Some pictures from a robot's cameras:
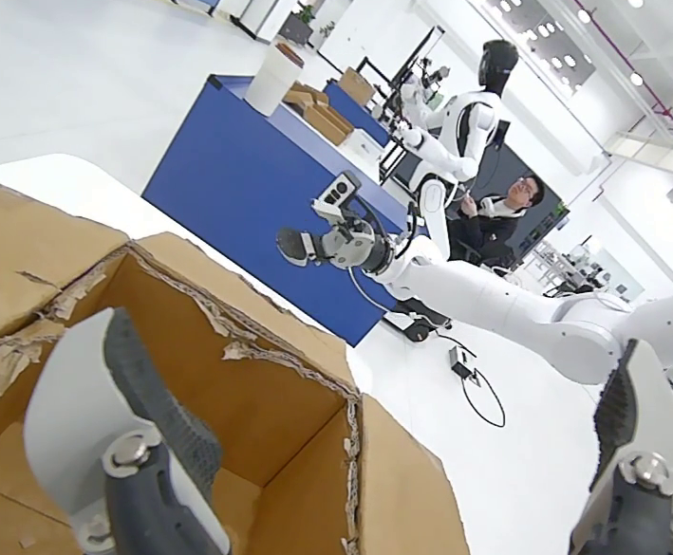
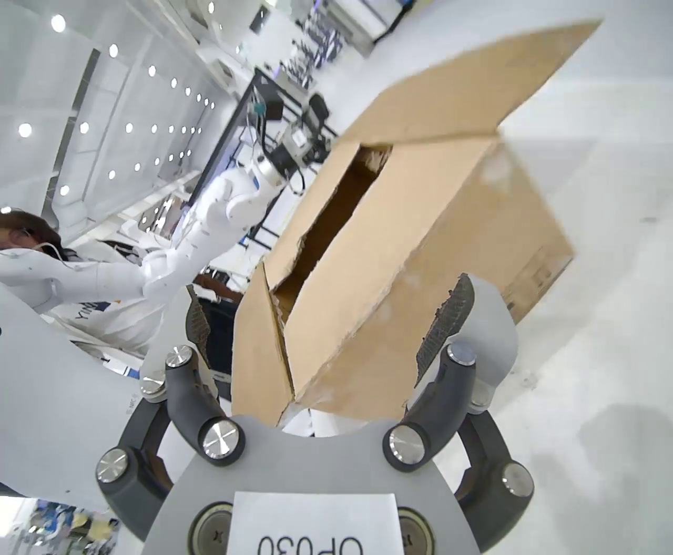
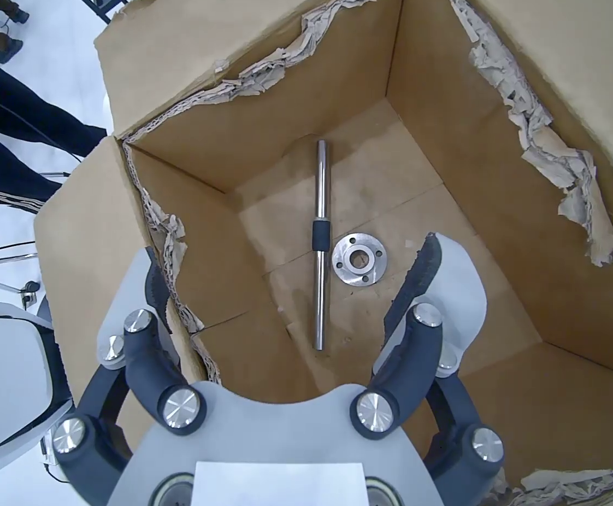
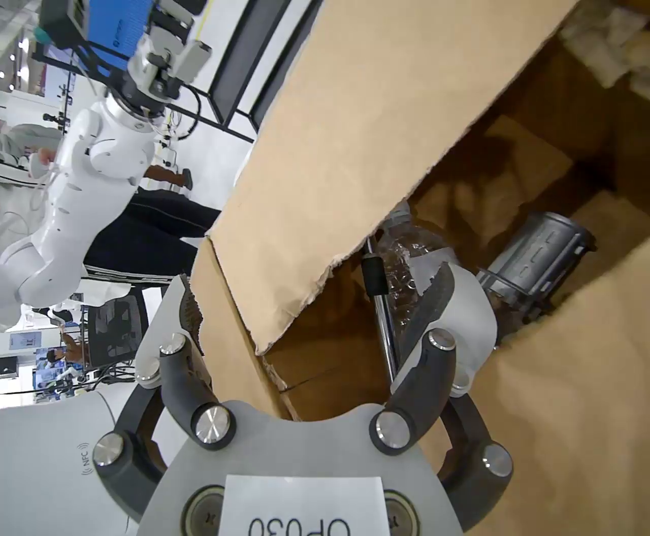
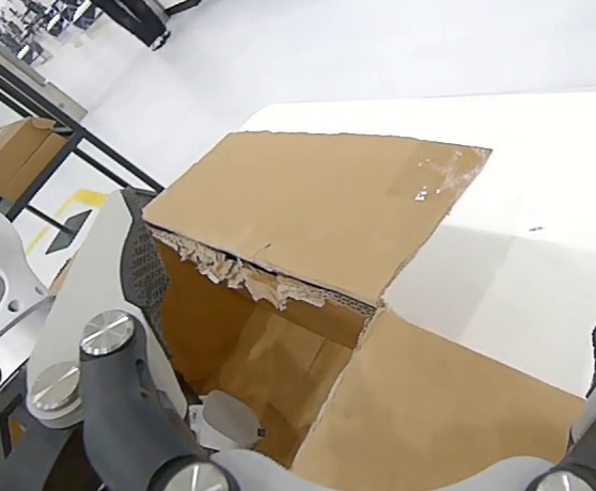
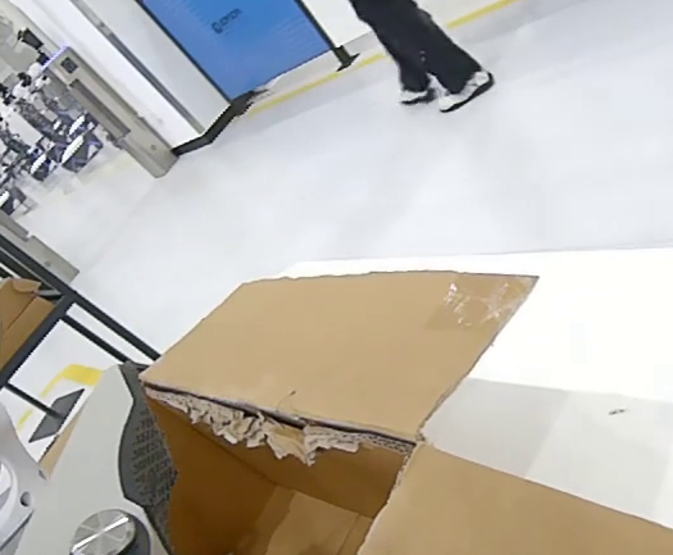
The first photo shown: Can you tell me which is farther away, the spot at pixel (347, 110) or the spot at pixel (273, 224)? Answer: the spot at pixel (347, 110)
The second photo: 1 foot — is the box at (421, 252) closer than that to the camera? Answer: yes
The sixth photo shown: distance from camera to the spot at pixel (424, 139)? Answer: 8.2 feet
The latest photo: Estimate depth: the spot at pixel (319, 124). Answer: 11.4 feet
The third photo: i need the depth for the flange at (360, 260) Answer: 1.0 feet
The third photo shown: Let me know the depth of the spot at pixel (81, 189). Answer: 0.6 feet
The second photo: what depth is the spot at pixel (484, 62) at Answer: 0.6 feet
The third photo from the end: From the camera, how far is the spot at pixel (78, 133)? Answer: 1.0 feet
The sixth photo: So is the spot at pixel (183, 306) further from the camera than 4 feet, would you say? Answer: yes
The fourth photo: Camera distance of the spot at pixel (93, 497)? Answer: 0.9 feet
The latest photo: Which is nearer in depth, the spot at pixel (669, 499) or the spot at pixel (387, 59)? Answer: the spot at pixel (669, 499)
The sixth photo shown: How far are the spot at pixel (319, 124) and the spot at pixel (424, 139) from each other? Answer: 3.6 feet
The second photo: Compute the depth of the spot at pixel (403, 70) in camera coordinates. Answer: 7.7 feet
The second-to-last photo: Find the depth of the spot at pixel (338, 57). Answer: 7.3 feet
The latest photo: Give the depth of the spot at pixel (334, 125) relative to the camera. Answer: 10.8 feet
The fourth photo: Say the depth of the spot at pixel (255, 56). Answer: 3.2 feet
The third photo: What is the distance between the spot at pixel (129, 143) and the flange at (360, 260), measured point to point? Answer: 0.8 feet
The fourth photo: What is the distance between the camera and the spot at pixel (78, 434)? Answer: 1.0 feet
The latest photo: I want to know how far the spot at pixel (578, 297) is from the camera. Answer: 1.6 feet
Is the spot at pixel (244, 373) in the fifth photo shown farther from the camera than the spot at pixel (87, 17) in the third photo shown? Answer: no
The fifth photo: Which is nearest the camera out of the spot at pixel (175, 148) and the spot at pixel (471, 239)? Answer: the spot at pixel (471, 239)
